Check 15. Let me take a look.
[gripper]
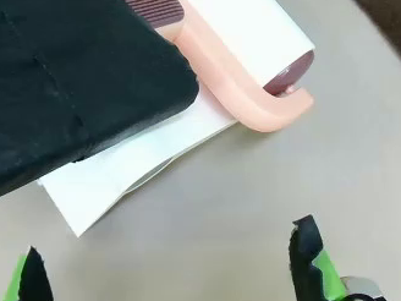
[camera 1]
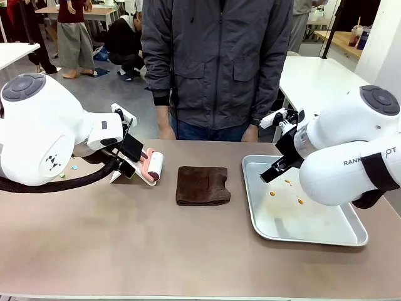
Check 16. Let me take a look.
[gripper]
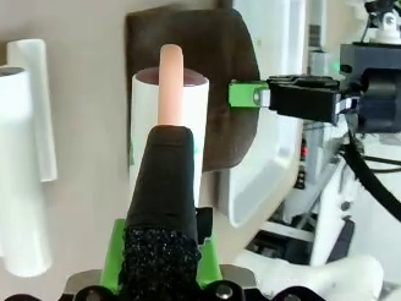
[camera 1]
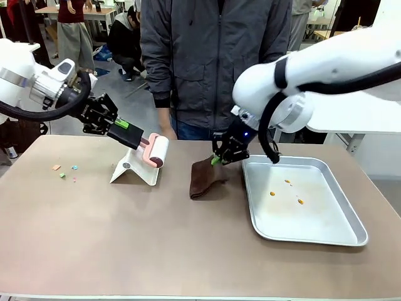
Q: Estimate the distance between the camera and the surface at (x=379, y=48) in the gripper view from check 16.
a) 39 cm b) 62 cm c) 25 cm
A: a
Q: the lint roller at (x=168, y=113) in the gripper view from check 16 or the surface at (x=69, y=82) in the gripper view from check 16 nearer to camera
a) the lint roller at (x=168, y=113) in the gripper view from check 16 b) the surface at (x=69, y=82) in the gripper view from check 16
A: a
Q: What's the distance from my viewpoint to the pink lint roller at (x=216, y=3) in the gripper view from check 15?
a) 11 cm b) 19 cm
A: b
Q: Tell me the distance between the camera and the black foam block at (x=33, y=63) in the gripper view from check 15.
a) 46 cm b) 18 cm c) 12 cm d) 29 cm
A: c
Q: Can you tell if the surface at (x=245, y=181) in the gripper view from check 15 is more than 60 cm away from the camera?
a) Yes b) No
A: b
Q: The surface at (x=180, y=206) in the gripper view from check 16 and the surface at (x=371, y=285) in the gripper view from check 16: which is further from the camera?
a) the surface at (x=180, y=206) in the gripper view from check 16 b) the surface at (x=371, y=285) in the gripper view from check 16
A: b
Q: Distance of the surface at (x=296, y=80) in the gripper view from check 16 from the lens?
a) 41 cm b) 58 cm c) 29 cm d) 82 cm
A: a
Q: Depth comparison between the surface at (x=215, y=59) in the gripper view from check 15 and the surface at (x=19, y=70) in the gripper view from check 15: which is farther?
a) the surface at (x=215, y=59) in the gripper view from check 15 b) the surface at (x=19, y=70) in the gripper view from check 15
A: a
